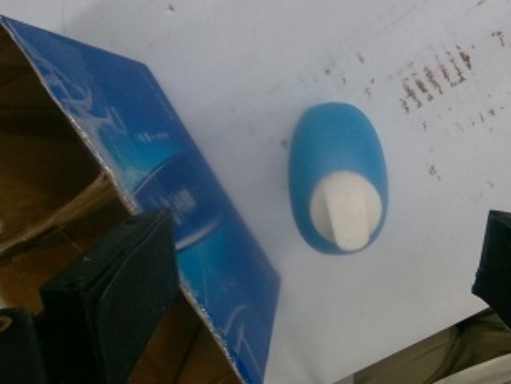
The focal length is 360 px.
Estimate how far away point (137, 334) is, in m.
0.08
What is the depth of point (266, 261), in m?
0.36
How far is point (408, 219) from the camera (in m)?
0.36
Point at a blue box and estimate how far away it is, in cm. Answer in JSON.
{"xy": [67, 154], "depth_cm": 32.1}
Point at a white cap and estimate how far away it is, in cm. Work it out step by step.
Position in the image: (346, 201)
Edges: (316, 188), (375, 229)
Size in pixels = √((375 − 316)² + (229 − 188)²) = 72 px
Physical size ≈ 3.3 cm
Depth = focal length × physical size ÷ size in pixels = 360 × 3.3 ÷ 72 = 16.5 cm
